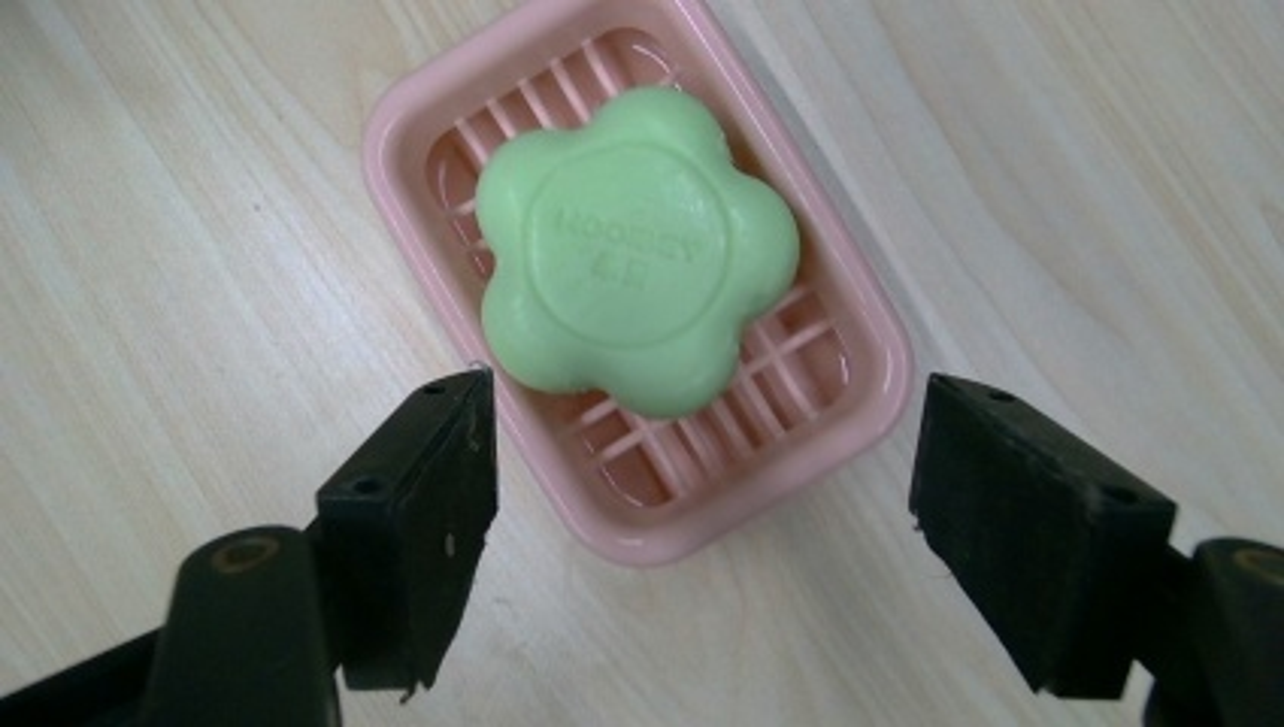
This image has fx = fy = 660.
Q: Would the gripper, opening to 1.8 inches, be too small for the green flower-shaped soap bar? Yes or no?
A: yes
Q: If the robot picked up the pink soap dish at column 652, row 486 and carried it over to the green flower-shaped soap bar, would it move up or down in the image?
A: up
